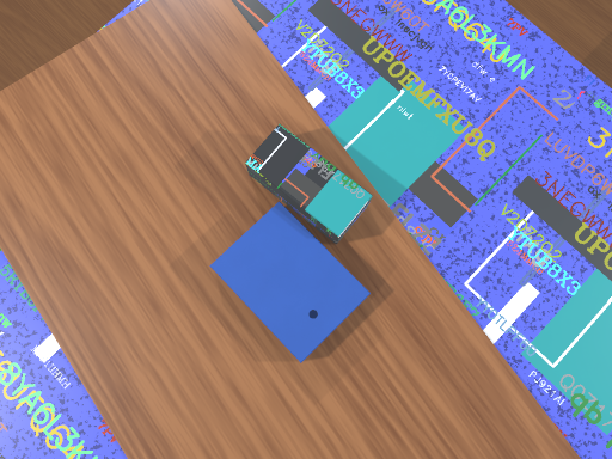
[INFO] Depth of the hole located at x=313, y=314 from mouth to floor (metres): 0.007
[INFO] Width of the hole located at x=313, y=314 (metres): 0.007
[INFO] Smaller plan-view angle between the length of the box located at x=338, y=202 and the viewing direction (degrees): 51
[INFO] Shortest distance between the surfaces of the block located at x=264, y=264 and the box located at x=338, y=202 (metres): 0.004
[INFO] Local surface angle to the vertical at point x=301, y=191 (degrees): 90
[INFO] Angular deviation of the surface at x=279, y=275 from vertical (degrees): 90
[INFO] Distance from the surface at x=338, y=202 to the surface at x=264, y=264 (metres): 0.076
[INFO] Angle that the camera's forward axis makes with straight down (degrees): 11
